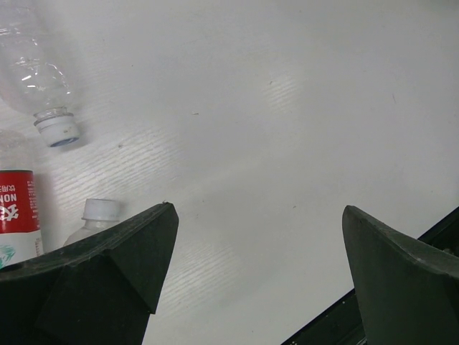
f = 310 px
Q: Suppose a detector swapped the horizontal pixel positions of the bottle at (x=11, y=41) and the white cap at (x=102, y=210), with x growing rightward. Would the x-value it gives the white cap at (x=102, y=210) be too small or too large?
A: too small
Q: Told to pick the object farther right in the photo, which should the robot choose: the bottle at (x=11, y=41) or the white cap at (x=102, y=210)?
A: the white cap
